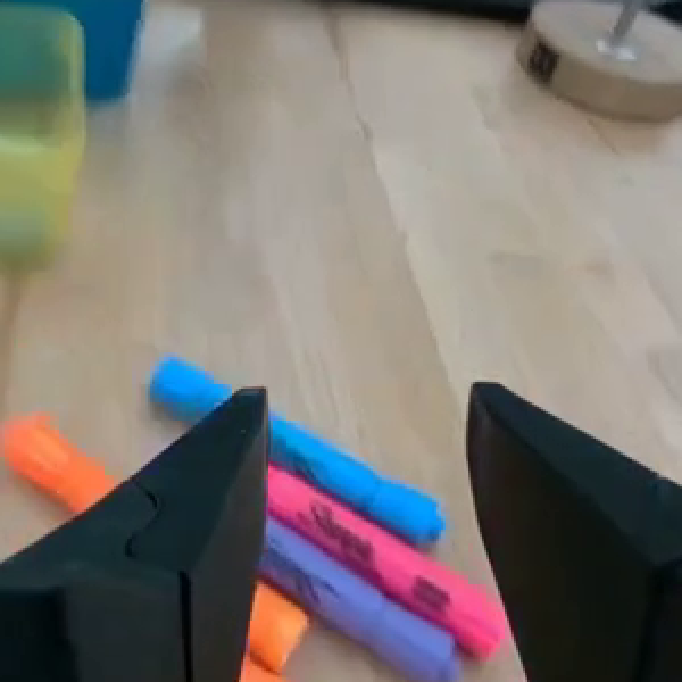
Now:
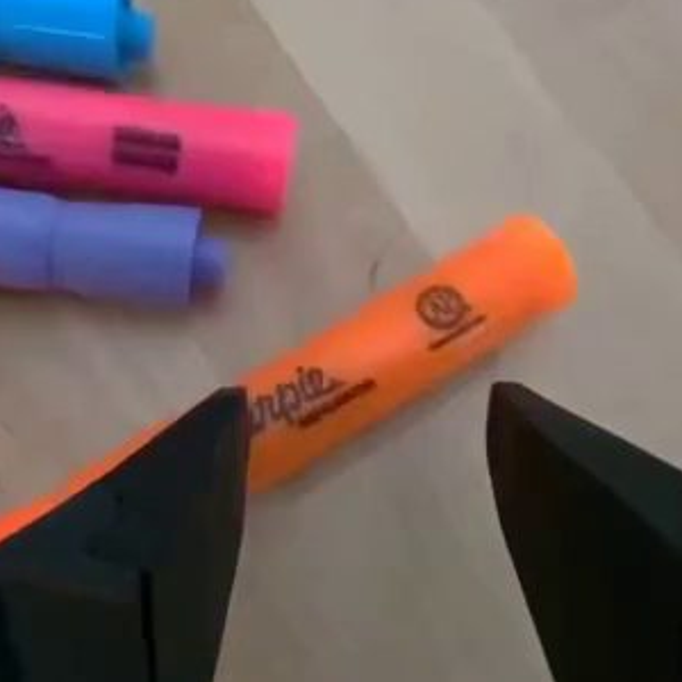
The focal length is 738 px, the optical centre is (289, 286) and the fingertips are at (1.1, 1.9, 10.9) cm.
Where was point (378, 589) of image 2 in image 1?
out of view
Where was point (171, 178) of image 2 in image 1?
[440, 615]
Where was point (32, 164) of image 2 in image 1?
[371, 576]
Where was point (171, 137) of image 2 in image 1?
[444, 593]
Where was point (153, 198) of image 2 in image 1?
[428, 618]
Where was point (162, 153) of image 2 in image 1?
[438, 600]
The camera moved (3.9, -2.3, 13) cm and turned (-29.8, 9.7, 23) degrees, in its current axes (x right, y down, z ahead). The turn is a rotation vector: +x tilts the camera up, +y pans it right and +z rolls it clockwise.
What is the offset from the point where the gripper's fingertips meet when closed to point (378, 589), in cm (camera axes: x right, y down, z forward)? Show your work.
Same point in image 1: out of view, so can't triangulate
Estimated depth ≈ 11.9 cm
Right of the camera = (x − centre x) × depth / focal length = (378 − 289) × 11.9 / 738 = 1.4 cm
Down from the camera = (y − centre y) × depth / focal length = (589 − 286) × 11.9 / 738 = 4.9 cm
Offset = (right, down, depth) − fingertips = (1.4, 4.9, 11.9) − (1.1, 1.9, 10.9) = (0.3, 3.0, 1.0) cm
Between the fingers? no
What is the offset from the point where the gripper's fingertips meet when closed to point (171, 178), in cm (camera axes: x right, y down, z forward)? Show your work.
Same point in image 1: (440, 615)
Lens distortion: small
With the camera's turn undone = (440, 615) rotated by (29.8, -9.7, -23) degrees = (340, 165)
Parallax in x = 340 − 171 = 169 px
Pixels from centre = 340 − 289 = 51 px
Depth = (focal length × move right − pixels from centre × move ahead) / parallax = (738 × 3.9 − 51 × 13) / 169 = (2878.2 − 663) / 169 = 2215.2 / 169 = 13.1 cm
Right of the camera = (x − centre x) × depth / focal length = (171 − 289) × 13.1 / 738 = -2.1 cm
Down from the camera = (y − centre y) × depth / focal length = (178 − 286) × 13.1 / 738 = -1.9 cm
Offset = (right, down, depth) − fingertips = (-2.1, -1.9, 13.1) − (1.1, 1.9, 10.9) = (-3.2, -3.8, 2.2) cm
Between the fingers? no
